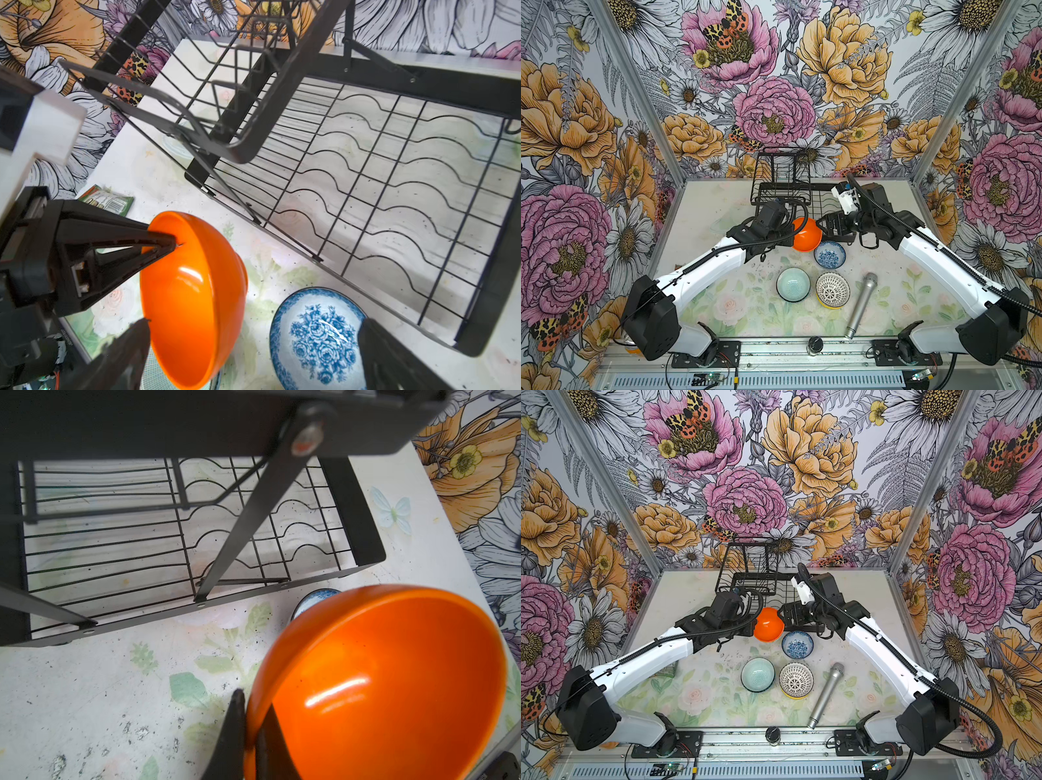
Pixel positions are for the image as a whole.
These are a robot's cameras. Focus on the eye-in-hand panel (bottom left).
Query: I wonder if the spot at pixel x=75, y=619 is further away from the camera than the spot at pixel x=231, y=542. Format: JSON
Result: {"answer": true}
Query: camera to the rack near x=357, y=518 distance pls
Use cm. Format: JSON
Result: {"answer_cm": 32.7}
Query: Do you think the spot at pixel x=481, y=715 or the spot at pixel x=181, y=626 is closer to the camera? Format: JSON
Result: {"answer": "spot at pixel x=481, y=715"}
Query: If I drew a straight line from the spot at pixel x=228, y=638 to the rack near x=357, y=518, how long would it be, in cm? Format: JSON
Result: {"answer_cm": 24.6}
Query: how far apart the spot at pixel x=481, y=715 and the spot at pixel x=181, y=626
Use cm. Format: JSON
Result: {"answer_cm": 24.8}
Query: camera to the spot at pixel x=124, y=761 distance pls
Use cm. Format: JSON
Result: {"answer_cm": 21.5}
